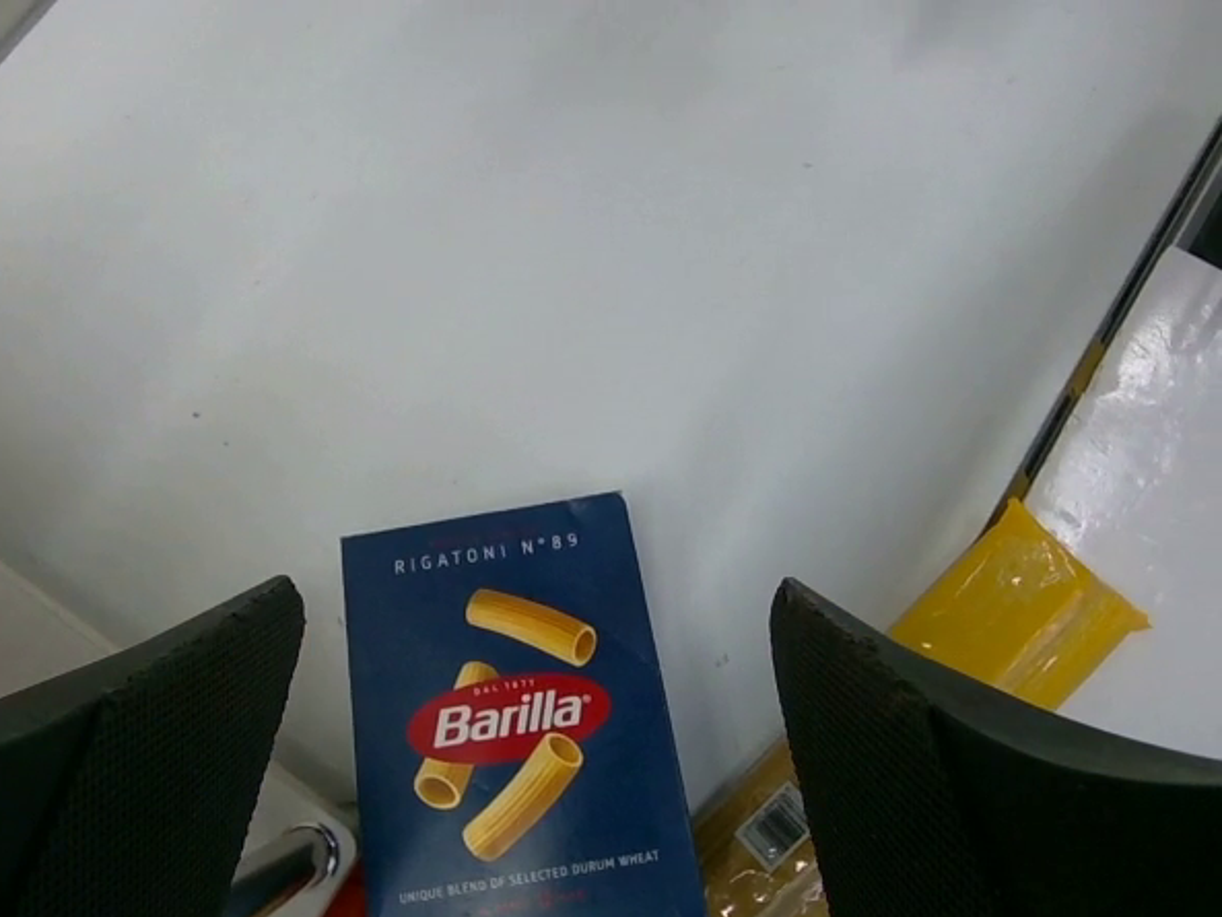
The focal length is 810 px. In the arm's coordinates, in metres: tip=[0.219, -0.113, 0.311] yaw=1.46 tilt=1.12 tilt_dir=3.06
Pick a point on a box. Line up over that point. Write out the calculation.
Box: at (528, 829)
Where the gripper would land: (581, 656)
Offset right in the picture ≈ -0.021 m
Offset up in the picture ≈ -0.072 m
Picture right, in the arm's axes = (cos(yaw), sin(yaw)) = (cos(1.46), sin(1.46)) = (0.111, 0.994)
Picture up, in the arm's axes = (-sin(yaw), cos(yaw)) = (-0.994, 0.111)
Move = offset right × picture right + offset up × picture up = -0.021 × (0.111, 0.994) + (-0.072) × (-0.994, 0.111) = (0.069, -0.029) m
Target = tip + move = (0.219, -0.113) + (0.069, -0.029) = (0.288, -0.142) m
Length of the move = √(0.069² + (-0.029)²) = 0.075 m
Lined up to begin with (within 0.02 m)? 0.075 ≥ 0.02, so no
